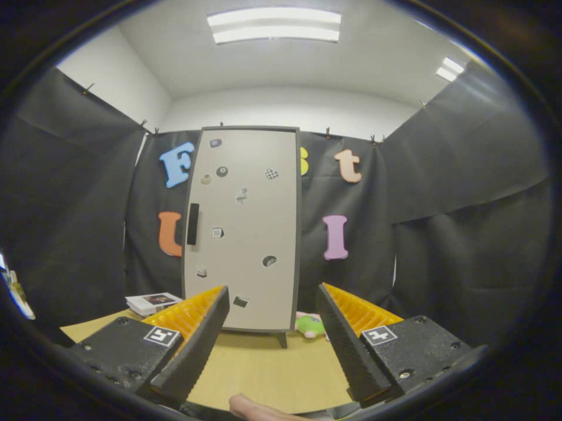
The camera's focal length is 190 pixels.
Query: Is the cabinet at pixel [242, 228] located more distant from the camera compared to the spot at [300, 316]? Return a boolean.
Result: false
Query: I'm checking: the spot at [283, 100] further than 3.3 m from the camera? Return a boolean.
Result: false
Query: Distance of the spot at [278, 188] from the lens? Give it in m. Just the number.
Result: 0.64
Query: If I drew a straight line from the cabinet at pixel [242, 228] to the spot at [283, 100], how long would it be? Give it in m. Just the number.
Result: 1.97
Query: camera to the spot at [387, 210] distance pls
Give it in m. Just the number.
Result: 1.23
